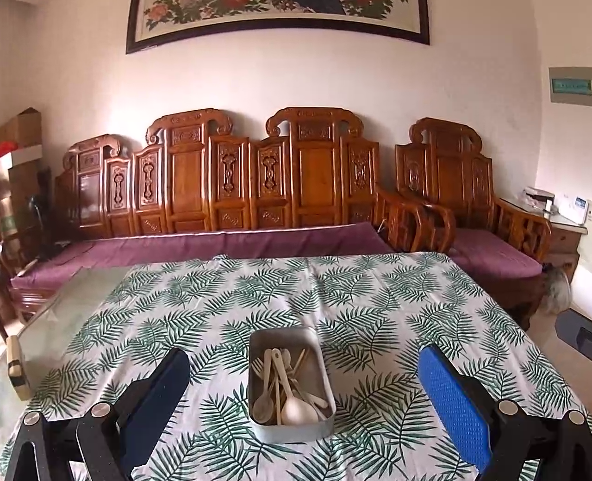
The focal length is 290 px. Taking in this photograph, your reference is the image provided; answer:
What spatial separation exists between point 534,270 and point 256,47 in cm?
182.8

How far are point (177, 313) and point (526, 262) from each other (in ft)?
4.815

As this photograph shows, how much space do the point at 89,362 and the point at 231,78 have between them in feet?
4.826

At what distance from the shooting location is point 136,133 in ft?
4.677

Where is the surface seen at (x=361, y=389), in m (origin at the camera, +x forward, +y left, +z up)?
(0.420, -0.110, -0.246)

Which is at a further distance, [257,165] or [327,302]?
[257,165]

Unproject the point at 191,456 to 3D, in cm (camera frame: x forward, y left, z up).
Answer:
(29.7, 15.2, -29.9)

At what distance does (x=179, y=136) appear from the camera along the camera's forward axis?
1.418m

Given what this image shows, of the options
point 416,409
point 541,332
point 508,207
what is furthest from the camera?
point 508,207

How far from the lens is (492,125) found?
1.445 metres

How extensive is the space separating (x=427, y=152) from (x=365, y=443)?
1.550m

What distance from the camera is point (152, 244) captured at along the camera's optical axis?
1.331 m

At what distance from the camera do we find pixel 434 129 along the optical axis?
4.716 ft

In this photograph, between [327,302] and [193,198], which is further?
[193,198]

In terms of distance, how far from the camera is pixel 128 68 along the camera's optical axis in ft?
4.194

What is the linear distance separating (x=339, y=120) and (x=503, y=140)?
117.0 cm

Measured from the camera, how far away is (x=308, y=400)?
0.395 metres

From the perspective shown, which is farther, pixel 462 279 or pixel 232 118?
pixel 232 118

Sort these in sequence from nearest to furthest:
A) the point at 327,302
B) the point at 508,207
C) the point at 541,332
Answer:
the point at 327,302, the point at 541,332, the point at 508,207

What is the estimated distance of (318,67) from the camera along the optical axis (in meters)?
1.361

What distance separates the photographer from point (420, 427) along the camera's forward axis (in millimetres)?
334

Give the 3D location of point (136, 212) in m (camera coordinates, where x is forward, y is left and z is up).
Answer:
(1.468, 0.927, 0.183)

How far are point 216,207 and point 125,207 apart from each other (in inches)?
22.92
